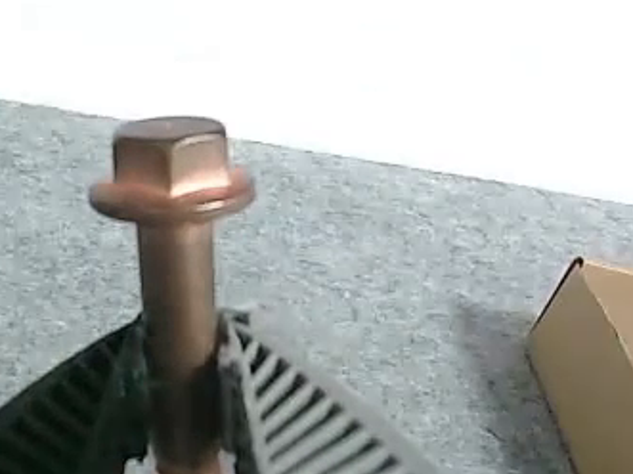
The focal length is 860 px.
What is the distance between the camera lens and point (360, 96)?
0.493 metres

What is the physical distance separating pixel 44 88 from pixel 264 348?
0.366m

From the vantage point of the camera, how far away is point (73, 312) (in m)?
0.320

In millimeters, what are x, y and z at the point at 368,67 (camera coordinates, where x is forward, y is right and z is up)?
(483, 28, 94)

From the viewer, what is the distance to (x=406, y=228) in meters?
0.475

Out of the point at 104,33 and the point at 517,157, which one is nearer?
the point at 104,33

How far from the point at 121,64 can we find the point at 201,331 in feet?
1.177

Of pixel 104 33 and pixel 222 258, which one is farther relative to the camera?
pixel 104 33

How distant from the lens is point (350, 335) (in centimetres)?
37.3

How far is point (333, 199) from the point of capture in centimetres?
47.3

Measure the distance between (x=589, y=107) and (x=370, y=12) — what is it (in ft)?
0.514

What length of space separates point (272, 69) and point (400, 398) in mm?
204

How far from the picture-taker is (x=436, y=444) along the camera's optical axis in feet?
1.095

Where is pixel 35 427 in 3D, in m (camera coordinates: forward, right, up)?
(0.098, -0.033, -0.022)

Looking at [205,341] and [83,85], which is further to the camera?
[83,85]

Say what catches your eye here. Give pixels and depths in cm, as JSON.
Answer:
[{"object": "copper bolt", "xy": [173, 310], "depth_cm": 11.0}]

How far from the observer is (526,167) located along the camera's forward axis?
1.804 feet

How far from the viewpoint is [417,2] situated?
0.470 meters
